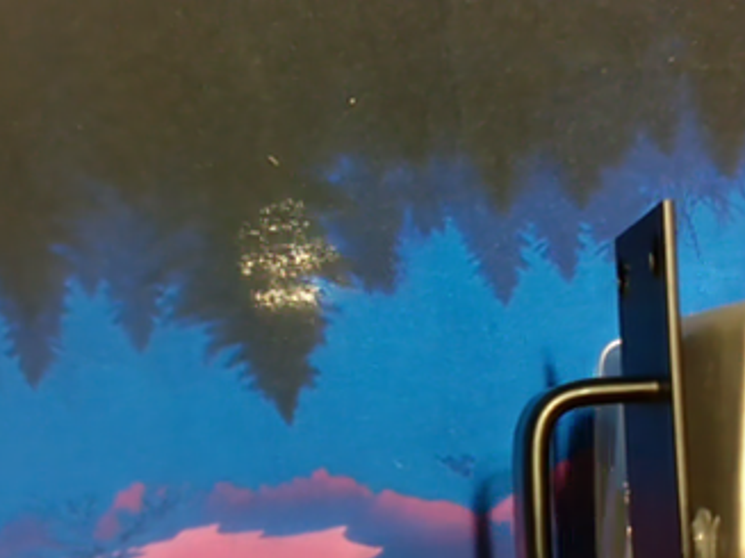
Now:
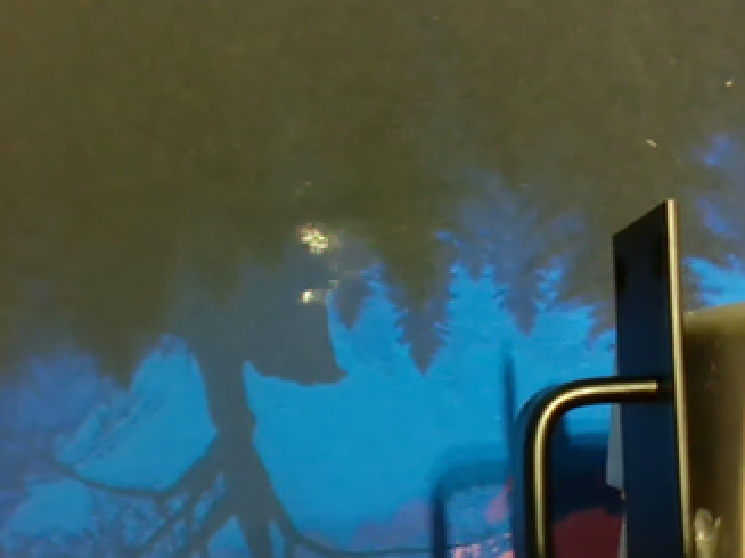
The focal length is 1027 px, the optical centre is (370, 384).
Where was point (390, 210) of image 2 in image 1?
[4, 223]
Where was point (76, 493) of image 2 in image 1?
out of view
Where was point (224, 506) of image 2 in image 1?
out of view
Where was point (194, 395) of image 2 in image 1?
out of view
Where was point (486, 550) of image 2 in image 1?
out of view
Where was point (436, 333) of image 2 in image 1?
[48, 348]
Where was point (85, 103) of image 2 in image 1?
out of view
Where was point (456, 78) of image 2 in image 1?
[74, 92]
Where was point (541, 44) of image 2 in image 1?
[160, 58]
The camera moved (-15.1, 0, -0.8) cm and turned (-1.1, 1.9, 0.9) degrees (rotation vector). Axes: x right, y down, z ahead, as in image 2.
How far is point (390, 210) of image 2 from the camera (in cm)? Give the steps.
Same point in image 1: (4, 223)
Lens distortion: small
Without the rotation = (4, 223) rotated by (1.1, -1.9, -0.9) degrees = (-39, 207)
Parallax in x = -39 - 390 = -429 px
Pixels from centre = -39 - 370 = -409 px
Depth = (focal length · move right - pixels from centre · move ahead) / parallax = (1027 · (-15.1) - (-409) · (-0.8)) / (-429) = (-15507.7 - 327.2) / (-429) = -15834.9 / (-429) = 36.9 cm
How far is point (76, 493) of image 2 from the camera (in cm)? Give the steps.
Same point in image 1: out of view, so can't triangulate
Depth by eye ≈ 36.2 cm
